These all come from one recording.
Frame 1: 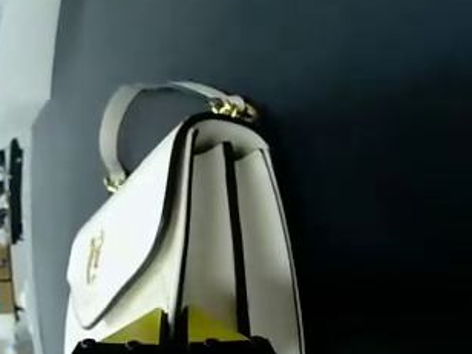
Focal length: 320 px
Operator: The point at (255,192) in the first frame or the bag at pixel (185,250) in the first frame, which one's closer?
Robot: the bag at pixel (185,250) in the first frame
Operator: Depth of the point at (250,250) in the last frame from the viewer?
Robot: around 13.6 cm
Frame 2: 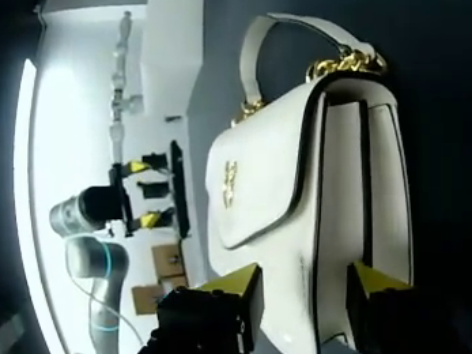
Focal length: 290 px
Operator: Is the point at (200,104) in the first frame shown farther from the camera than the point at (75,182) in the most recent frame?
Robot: no
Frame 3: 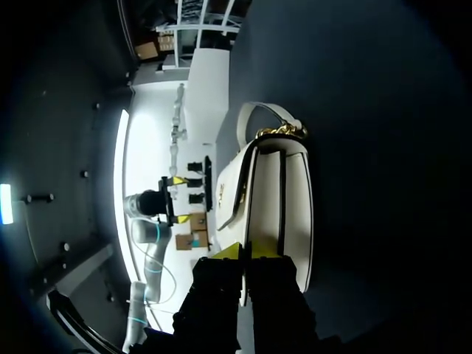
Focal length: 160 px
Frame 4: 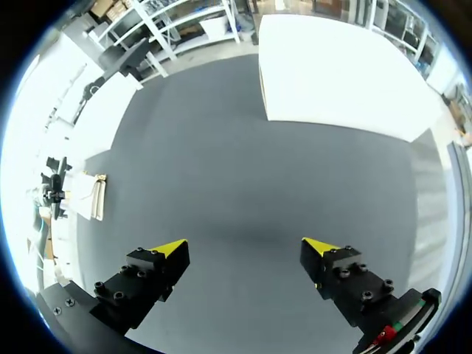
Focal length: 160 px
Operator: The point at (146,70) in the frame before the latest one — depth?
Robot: around 241.1 cm
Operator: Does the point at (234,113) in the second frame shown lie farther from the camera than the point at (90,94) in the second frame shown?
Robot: no
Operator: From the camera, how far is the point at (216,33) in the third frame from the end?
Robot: around 47.2 cm
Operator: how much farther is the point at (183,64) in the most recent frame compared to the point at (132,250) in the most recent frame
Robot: around 140.4 cm
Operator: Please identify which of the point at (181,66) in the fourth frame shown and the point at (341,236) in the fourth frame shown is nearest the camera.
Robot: the point at (341,236) in the fourth frame shown
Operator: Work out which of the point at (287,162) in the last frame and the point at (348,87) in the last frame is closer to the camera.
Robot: the point at (348,87) in the last frame
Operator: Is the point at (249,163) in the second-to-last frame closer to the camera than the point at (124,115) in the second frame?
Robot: yes
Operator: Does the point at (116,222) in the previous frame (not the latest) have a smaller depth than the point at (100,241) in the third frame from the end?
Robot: no
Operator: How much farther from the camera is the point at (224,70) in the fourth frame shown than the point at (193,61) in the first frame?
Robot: 16.0 cm
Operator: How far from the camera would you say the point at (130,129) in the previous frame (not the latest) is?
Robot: around 252.0 cm
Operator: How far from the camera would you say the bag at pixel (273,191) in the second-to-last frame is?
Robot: around 11.9 cm
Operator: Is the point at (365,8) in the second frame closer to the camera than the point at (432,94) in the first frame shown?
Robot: no
